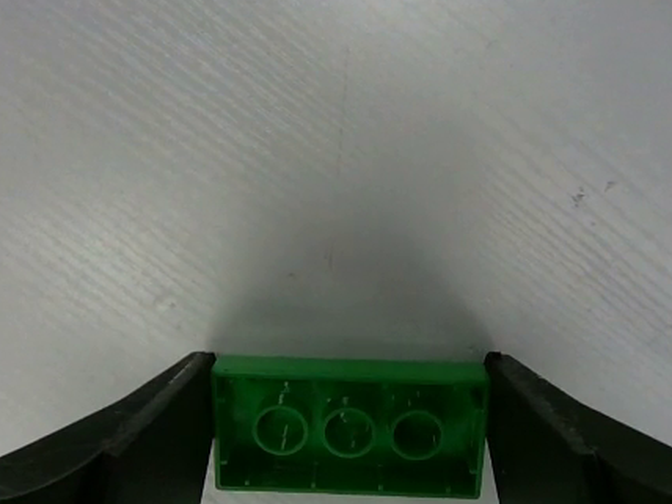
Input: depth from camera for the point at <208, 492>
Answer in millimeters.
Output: about 157 millimeters
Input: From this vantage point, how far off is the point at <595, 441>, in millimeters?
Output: about 87 millimeters
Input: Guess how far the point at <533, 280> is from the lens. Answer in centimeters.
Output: about 14.1 centimeters
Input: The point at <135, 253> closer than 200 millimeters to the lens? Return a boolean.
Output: true
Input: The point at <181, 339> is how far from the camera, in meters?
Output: about 0.147 meters
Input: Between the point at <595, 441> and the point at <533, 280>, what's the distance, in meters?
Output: about 0.059 meters
